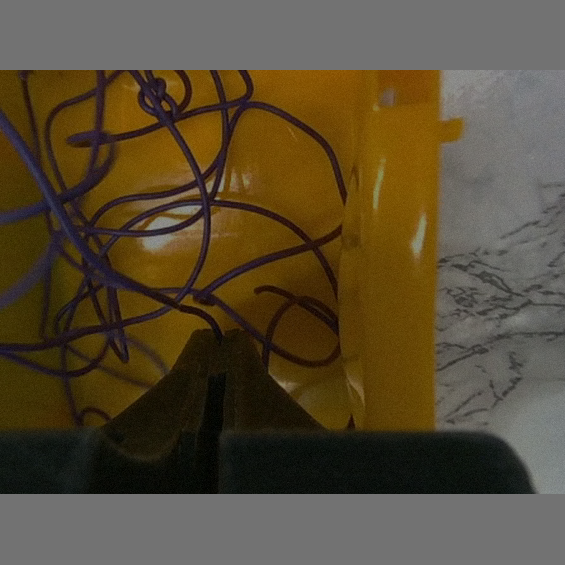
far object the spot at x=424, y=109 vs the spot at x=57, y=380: The spot at x=57, y=380.
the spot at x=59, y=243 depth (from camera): 0.149 m.
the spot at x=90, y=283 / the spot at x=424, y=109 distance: 0.120 m.
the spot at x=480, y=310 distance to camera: 0.148 m.
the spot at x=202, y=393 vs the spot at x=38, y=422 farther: The spot at x=38, y=422.
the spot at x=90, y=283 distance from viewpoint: 0.152 m.
